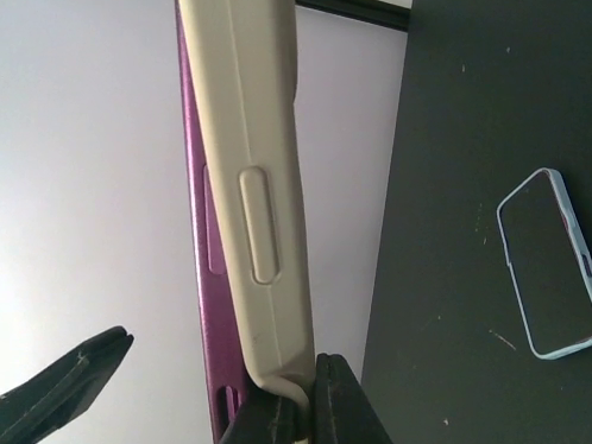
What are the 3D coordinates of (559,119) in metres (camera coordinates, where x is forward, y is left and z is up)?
(0.407, -0.231, 0.090)

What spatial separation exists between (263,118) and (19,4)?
0.835 meters

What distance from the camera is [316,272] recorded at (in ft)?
2.513

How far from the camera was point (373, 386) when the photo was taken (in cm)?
70.2

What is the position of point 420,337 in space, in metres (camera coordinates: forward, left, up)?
(0.590, -0.157, -0.147)

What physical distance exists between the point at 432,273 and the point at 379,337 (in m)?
0.173

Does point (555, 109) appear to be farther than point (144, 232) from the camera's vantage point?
No

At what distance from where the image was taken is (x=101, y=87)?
2.371ft

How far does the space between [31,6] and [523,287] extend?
785 millimetres

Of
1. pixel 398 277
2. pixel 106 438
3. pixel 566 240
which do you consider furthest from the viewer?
pixel 106 438

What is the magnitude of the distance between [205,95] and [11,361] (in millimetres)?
797

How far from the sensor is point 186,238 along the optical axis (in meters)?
0.738

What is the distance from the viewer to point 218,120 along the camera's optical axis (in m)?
0.061

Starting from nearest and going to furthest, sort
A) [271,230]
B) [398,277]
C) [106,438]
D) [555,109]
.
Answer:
[271,230] → [555,109] → [398,277] → [106,438]

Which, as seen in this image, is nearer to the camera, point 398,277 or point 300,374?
point 300,374

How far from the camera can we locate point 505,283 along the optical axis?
446 mm

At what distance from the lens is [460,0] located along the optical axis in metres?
0.610

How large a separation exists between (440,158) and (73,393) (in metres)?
0.554

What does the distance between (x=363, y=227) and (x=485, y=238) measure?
304mm

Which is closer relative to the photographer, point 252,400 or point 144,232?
point 252,400

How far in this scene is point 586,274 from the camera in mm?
342

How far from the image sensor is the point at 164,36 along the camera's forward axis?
740 millimetres

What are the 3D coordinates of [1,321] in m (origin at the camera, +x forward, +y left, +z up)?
(0.695, 0.447, -0.151)
